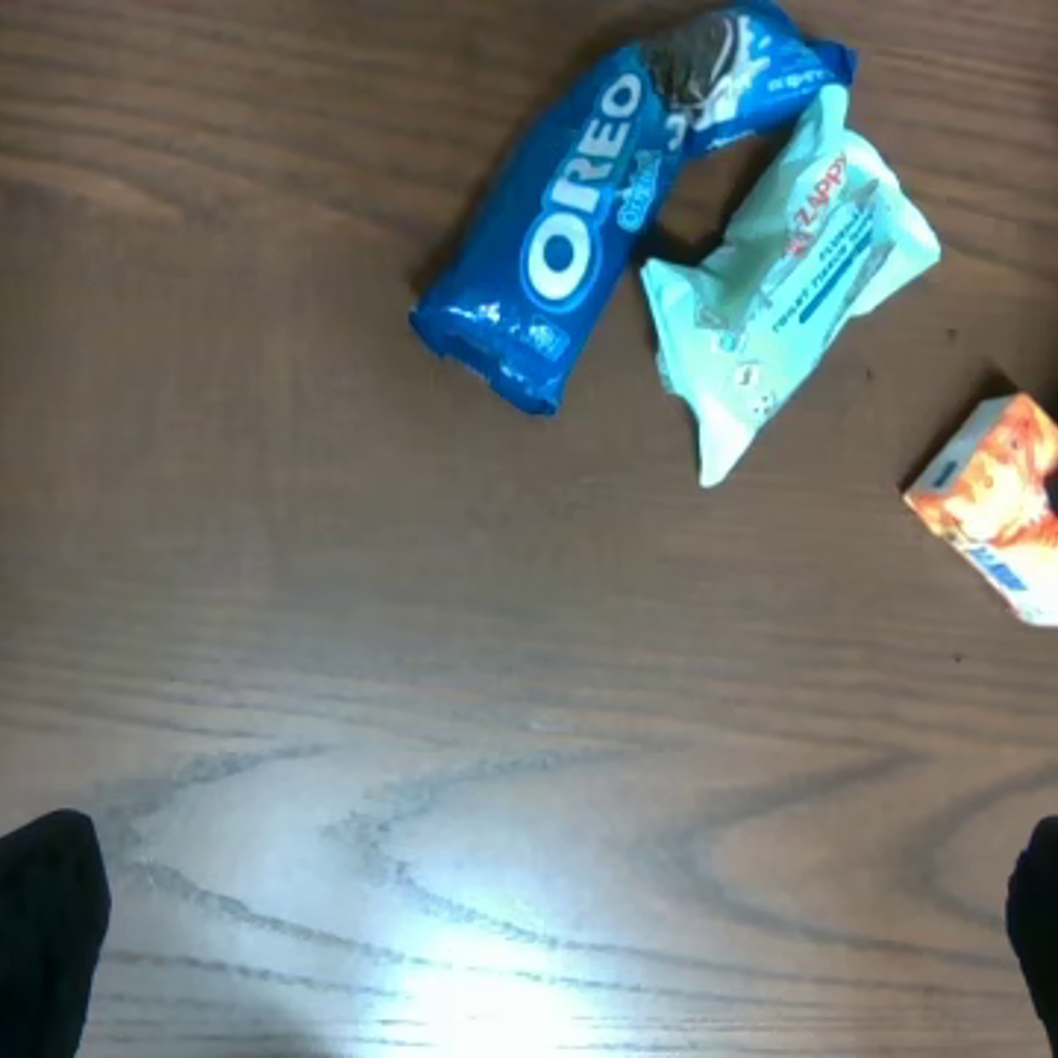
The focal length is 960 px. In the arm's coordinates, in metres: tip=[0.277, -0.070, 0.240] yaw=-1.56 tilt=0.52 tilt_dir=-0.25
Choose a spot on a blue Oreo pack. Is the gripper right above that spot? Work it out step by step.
Blue Oreo pack: pixel (712, 83)
Going straight down, the gripper lands at: (445, 650)
Error right in the picture ~ 0.083 m
Error up in the picture ~ 0.193 m
Picture right, in the arm's axes = (cos(yaw), sin(yaw)) = (cos(-1.56), sin(-1.56)) = (0.011, -1.000)
Picture up, in the arm's axes = (-sin(yaw), cos(yaw)) = (1.000, 0.011)
Move = error right * picture right + error up * picture up = 0.083 * (0.011, -1.000) + 0.193 * (1.000, 0.011) = (0.194, -0.081) m
Target = tip + move = (0.277, -0.070) + (0.194, -0.081) = (0.471, -0.151) m
Distance to move = sqrt(0.194**2 + (-0.081)**2) = 0.210 m
Lined up (within 0.02 m)? 0.210 >= 0.02, so no
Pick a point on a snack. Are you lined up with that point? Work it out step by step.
Snack: pixel (830, 239)
Going straight down, the gripper lands at: (445, 650)
Error right in the picture ~ 0.124 m
Error up in the picture ~ 0.142 m
Picture right, in the arm's axes = (cos(yaw), sin(yaw)) = (cos(-1.56), sin(-1.56)) = (0.011, -1.000)
Picture up, in the arm's axes = (-sin(yaw), cos(yaw)) = (1.000, 0.011)
Move = error right * picture right + error up * picture up = 0.124 * (0.011, -1.000) + 0.142 * (1.000, 0.011) = (0.143, -0.122) m
Target = tip + move = (0.277, -0.070) + (0.143, -0.122) = (0.420, -0.192) m
Distance to move = sqrt(0.143**2 + (-0.122)**2) = 0.188 m
Lined up (within 0.02 m)? 0.188 >= 0.02, so no
